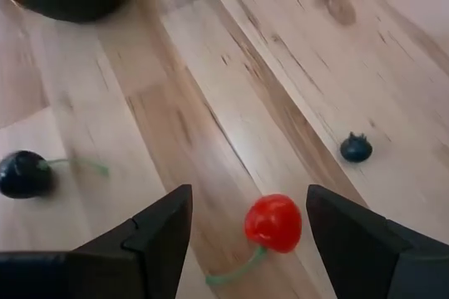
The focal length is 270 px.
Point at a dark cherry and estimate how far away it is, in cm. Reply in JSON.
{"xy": [21, 175], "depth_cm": 13.5}
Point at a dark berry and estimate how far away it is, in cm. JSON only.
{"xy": [355, 148], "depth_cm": 13.6}
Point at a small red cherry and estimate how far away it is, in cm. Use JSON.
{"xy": [272, 223], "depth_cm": 11.8}
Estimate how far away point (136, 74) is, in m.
0.171
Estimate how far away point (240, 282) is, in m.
0.127
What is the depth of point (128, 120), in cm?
16.0
